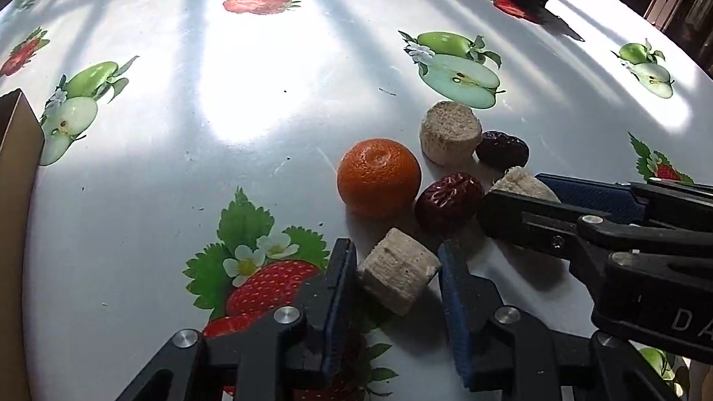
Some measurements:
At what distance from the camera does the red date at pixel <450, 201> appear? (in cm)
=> 13.0
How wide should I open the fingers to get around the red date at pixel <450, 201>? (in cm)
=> 2.0
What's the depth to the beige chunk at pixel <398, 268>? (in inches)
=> 4.1
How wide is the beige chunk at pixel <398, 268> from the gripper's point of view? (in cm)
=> 2.0
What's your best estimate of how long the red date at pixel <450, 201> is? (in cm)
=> 2.9
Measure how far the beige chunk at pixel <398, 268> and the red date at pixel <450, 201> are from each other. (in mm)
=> 38
